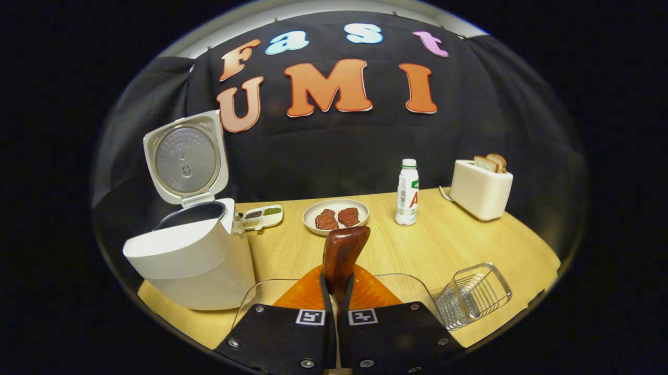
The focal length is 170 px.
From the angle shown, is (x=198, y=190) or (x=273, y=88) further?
(x=273, y=88)

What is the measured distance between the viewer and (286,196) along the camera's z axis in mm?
809

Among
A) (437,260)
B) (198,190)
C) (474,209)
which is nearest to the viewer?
(437,260)

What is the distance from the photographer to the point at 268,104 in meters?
0.61

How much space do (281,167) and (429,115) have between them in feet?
2.42

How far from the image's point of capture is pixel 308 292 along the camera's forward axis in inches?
3.60

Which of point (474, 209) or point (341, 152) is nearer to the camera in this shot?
point (474, 209)

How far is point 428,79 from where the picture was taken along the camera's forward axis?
1.668 feet

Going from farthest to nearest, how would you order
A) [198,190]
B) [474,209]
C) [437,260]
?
[474,209]
[198,190]
[437,260]

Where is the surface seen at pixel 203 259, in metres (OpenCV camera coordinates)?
(-0.172, 0.101, 0.147)

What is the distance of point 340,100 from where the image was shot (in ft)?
1.96

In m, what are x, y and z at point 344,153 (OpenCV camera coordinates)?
(0.033, -0.177, 0.696)

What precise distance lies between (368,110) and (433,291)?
2.322 ft

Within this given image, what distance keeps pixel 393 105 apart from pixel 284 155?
53.8 cm

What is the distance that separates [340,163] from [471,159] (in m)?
0.69

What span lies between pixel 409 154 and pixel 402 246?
1.597 feet

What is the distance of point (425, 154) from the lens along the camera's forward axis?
2.189 feet

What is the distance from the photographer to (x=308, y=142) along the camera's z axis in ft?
2.24

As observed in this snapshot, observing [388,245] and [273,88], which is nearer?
[388,245]

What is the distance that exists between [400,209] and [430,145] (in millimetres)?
438

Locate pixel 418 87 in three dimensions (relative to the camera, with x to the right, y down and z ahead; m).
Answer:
(0.365, -0.520, 0.536)

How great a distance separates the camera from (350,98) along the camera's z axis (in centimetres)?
58.8

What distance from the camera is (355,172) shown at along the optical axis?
728 mm
